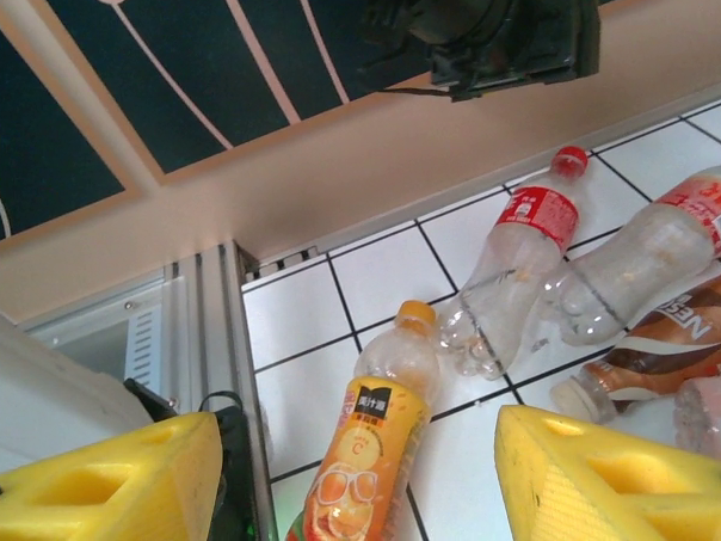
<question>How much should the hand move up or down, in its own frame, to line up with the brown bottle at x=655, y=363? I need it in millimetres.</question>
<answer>It's 120 mm down in the gripper's frame.</answer>
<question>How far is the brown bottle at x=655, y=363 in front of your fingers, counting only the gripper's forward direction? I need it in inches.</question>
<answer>Close to 6.7 in.</answer>
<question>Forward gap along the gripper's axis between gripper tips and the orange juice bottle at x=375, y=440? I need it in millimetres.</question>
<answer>About 148 mm along the axis.</answer>
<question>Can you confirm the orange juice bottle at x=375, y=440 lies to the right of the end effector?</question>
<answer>Yes.</answer>
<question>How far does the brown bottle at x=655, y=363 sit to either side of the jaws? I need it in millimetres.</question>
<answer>From here, 196 mm to the right.</answer>
